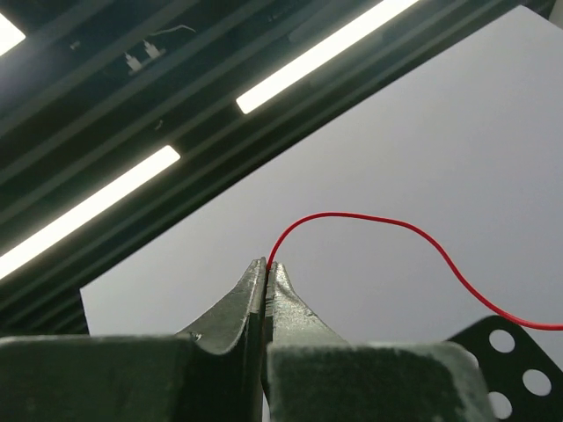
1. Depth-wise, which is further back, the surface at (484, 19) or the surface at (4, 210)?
the surface at (484, 19)
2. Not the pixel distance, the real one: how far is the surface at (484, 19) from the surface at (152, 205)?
2.19 m
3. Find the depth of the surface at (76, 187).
1.56 m
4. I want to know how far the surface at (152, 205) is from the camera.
1.85 m
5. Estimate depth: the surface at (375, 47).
1.82 m
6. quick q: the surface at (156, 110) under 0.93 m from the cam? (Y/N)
N
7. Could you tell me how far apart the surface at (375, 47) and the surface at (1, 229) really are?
2.04 m
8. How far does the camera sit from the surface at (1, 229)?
1.55 m
